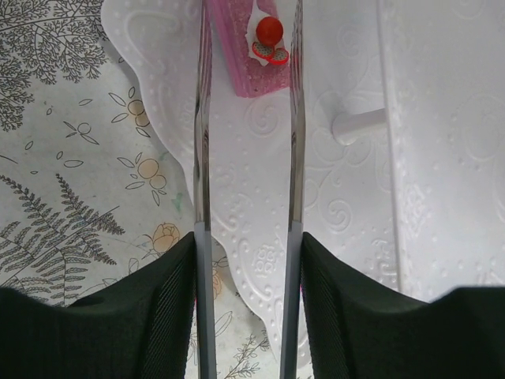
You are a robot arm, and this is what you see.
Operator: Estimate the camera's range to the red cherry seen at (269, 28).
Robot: ~17.5 centimetres.
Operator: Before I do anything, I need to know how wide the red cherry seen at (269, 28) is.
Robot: ~1.4 centimetres.
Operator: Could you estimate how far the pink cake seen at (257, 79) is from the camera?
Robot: ~19.1 centimetres.
